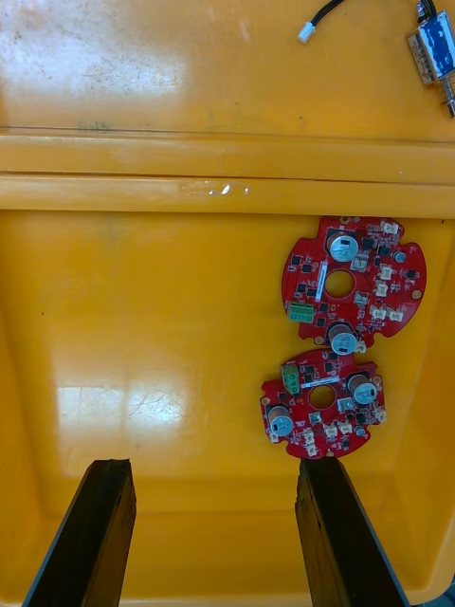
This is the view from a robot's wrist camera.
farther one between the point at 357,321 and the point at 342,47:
The point at 357,321.
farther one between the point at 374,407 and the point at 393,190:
The point at 374,407.
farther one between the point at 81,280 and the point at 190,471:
The point at 190,471.
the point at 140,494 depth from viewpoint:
31.4 cm.
